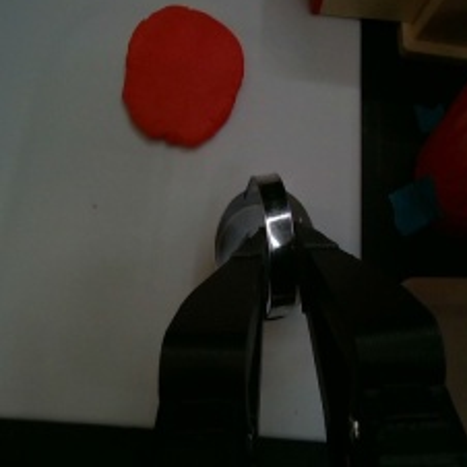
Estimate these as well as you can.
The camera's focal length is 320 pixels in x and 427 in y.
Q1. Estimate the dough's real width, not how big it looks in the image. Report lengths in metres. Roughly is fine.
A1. 0.08 meters

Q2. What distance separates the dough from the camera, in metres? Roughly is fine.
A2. 0.22 meters

